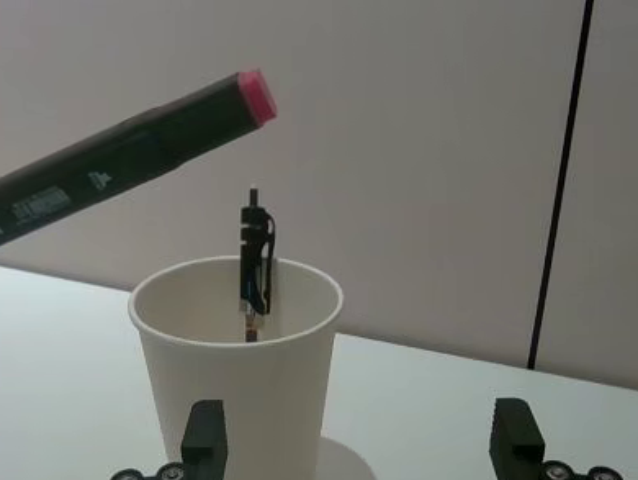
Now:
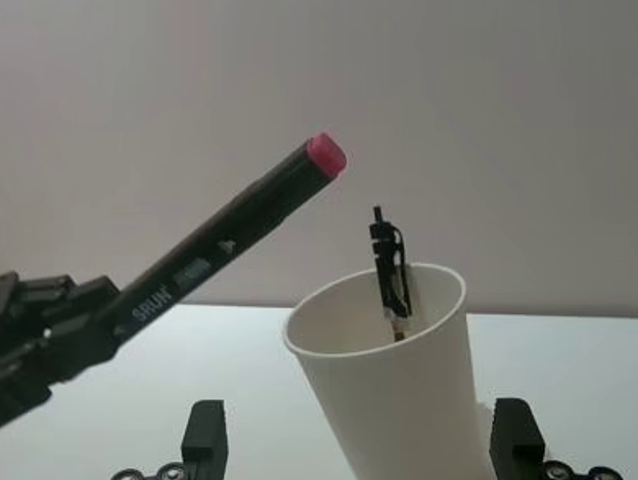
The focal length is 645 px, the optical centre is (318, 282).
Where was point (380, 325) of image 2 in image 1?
[234, 317]
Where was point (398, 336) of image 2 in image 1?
[250, 333]
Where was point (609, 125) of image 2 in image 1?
[473, 166]
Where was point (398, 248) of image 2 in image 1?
[269, 238]
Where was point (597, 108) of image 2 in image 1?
[466, 147]
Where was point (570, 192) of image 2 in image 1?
[422, 222]
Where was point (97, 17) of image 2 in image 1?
out of view
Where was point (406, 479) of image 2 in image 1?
out of view
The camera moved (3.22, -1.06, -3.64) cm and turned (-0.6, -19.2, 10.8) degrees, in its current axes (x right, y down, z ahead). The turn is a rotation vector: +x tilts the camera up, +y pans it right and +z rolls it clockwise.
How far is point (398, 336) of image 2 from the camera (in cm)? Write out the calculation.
Same point in image 1: (250, 333)
Lens distortion: small
Corrected for the turn = (250, 333) rotated by (0.6, 19.2, -10.8) degrees = (478, 319)
Shift in x = 478 - 398 = 80 px
Pixels from centre = 478 - 318 = 160 px
Depth = (focal length * move right - pixels from centre * move ahead) / shift = (645 * 3.22 - 160 * (-3.64)) / 80 = (2076.9 - (-582.4)) / 80 = 2659.3 / 80 = 33.2 cm
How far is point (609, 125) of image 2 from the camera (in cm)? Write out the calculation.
Same point in image 1: (473, 166)
Lens distortion: small
Corrected for the turn = (473, 166) rotated by (0.6, 19.2, -10.8) degrees = (700, 88)
Shift in x = 700 - 609 = 91 px
Pixels from centre = 700 - 318 = 382 px
Depth = (focal length * move right - pixels from centre * move ahead) / shift = (645 * 3.22 - 382 * (-3.64)) / 91 = (2076.9 - (-1390.48)) / 91 = 3467.38 / 91 = 38.1 cm
